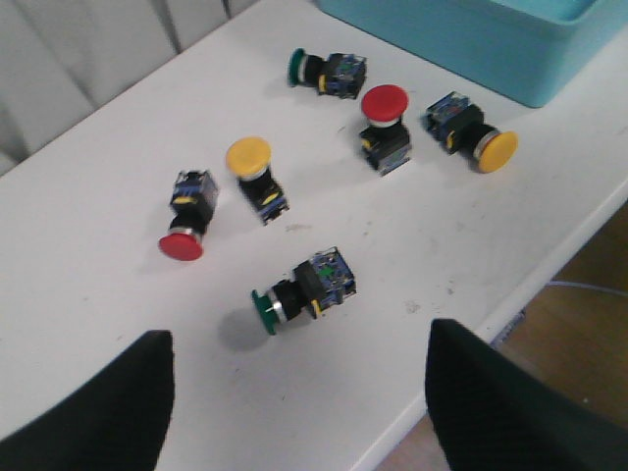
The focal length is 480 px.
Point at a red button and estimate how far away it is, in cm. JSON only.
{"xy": [385, 102], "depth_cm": 39.2}
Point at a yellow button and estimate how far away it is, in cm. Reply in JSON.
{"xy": [249, 154], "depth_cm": 39.1}
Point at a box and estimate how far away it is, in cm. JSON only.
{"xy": [522, 48], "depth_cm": 40.5}
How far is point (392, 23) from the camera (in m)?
0.506
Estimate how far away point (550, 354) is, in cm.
111.6
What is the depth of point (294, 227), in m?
0.431
